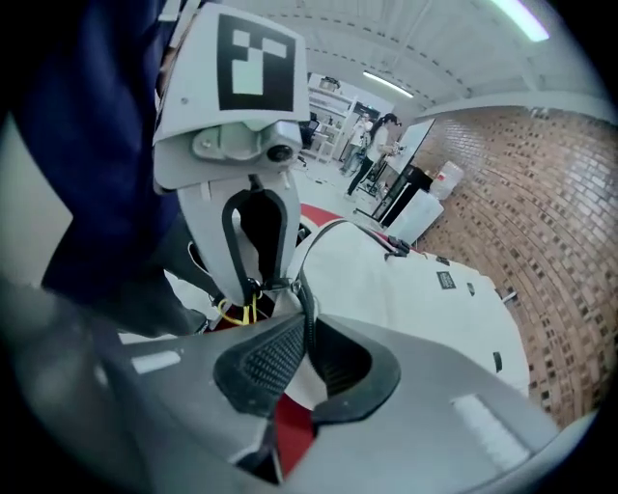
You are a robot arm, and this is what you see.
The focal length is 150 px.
Question: Quick one: depth of the surface at x=413, y=143?
Answer: 1.54 m

Question: How far back from the lens is the surface at x=425, y=303?
Answer: 0.17 m

Question: Depth of the surface at x=247, y=178 from the viewer?
Answer: 0.11 m

Question: How far off is the surface at x=337, y=123 from whoever took this picture?
Answer: 3.02 m

Question: Check whether the distance from the camera to the surface at x=383, y=206 exceeds 1.5 m. (Y/N)
Answer: Y

Question: As seen in the photo, which lies farther from the camera: the surface at x=276, y=198 or the surface at x=323, y=128?
Answer: The surface at x=323, y=128

